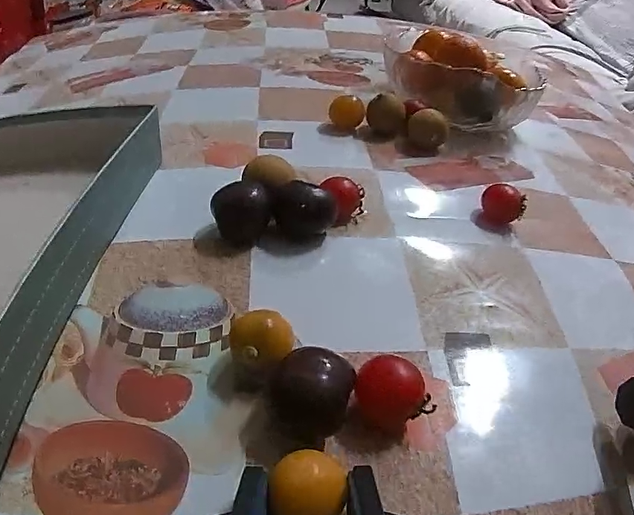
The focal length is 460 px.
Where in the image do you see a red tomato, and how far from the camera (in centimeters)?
(389, 382), 13.3 centimeters

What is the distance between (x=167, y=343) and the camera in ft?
0.515

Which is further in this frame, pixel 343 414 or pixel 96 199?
pixel 96 199

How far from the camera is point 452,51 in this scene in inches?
11.67

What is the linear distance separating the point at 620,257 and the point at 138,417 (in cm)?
26.1

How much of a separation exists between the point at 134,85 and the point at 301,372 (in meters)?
0.322

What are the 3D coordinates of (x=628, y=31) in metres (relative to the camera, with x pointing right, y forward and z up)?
(1.171, 1.327, 0.963)

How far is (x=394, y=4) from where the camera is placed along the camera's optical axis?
2.593 meters

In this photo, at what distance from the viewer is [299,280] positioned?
0.185m

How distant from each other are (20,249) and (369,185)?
0.179 meters

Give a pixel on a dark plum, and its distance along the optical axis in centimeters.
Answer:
[313,386], 12.6 centimeters

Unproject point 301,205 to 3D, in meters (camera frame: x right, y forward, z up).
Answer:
(-0.007, 0.195, 0.022)

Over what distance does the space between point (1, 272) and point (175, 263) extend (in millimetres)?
84

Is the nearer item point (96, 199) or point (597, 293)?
point (96, 199)

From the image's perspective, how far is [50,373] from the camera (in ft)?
0.467

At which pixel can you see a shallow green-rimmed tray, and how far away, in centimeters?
(29, 315), 12.9 centimeters

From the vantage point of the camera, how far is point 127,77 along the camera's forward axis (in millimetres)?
365

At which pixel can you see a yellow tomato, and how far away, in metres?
[308, 490], 0.103 metres

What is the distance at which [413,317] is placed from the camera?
176 millimetres

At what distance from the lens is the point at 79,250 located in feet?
0.534

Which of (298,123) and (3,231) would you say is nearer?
(3,231)
